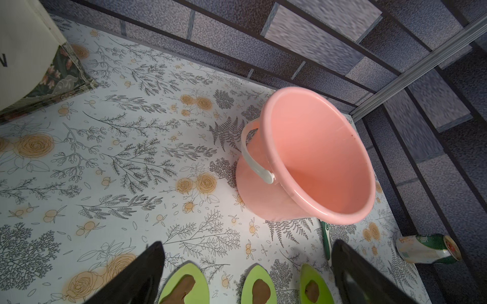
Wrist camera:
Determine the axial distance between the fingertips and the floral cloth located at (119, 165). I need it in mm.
188 millimetres
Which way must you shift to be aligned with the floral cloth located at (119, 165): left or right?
left
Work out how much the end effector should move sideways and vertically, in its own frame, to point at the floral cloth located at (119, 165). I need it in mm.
left: 217 millimetres, down: 64 millimetres
